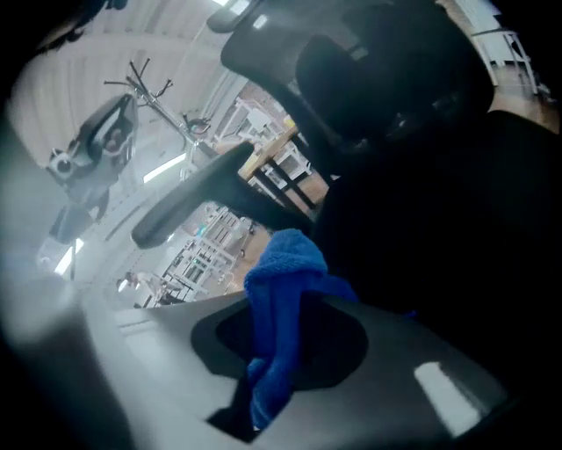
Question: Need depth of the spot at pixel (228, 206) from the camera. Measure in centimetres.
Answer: 20.6

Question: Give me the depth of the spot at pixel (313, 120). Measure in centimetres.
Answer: 24.6

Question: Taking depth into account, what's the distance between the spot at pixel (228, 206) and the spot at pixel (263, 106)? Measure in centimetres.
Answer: 308.2

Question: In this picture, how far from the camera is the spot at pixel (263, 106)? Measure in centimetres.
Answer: 217.9

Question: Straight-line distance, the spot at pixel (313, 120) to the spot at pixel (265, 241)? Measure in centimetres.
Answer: 178.5

